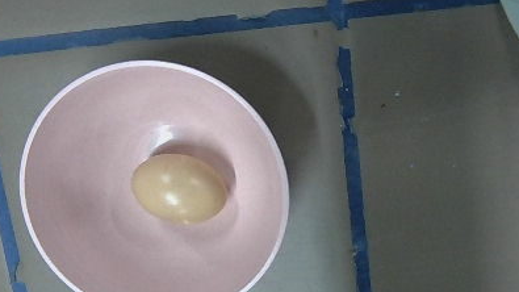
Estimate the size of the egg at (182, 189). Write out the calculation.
Physical size: about 5.8 cm
Edges: (134, 173), (224, 203)
Size in pixels = sqrt((224 - 134)^2 + (203 - 173)^2) = 95 px
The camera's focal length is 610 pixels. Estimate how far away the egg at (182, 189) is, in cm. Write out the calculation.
Depth = focal length * physical size / size in pixels = 610 * 5.8 / 95 = 37.2 cm
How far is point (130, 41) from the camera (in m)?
0.384
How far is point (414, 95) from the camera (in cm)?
38.9
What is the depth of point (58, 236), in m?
0.357
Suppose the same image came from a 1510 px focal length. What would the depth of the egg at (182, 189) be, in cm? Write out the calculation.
Depth = focal length * physical size / size in pixels = 1510 * 5.8 / 95 = 92.2 cm
